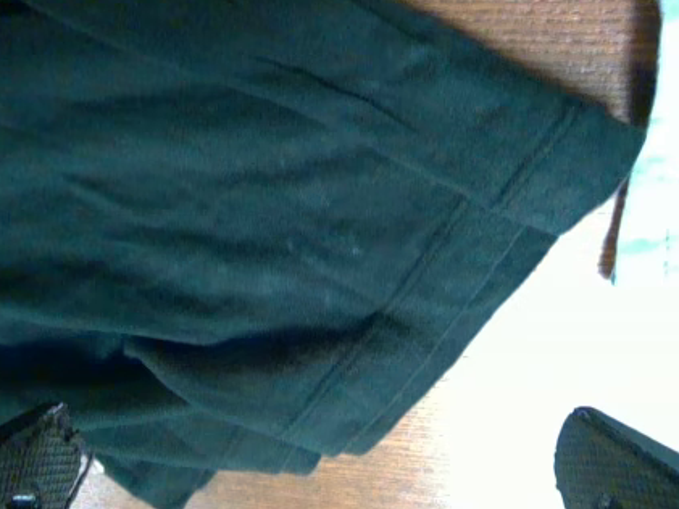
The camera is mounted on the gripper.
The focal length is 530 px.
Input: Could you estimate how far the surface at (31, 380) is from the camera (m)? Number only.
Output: 0.204
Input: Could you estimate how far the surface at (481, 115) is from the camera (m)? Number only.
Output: 0.161
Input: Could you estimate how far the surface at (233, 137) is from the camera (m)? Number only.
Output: 0.165
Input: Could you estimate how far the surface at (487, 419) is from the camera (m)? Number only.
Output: 0.208
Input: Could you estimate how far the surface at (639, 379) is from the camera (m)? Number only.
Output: 0.195
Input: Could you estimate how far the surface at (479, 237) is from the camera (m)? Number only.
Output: 0.174
